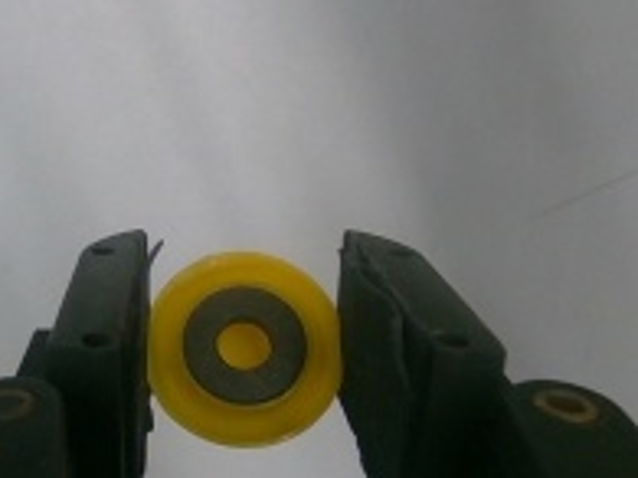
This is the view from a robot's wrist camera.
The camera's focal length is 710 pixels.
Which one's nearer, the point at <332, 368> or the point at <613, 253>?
The point at <332, 368>.

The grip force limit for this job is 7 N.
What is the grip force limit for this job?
7 N

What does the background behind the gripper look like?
It is a plain, pale grey surface.

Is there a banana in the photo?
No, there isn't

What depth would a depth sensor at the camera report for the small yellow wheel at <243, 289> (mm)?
Roughly 99 mm.

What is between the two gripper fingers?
A round yellow object with a grey ring

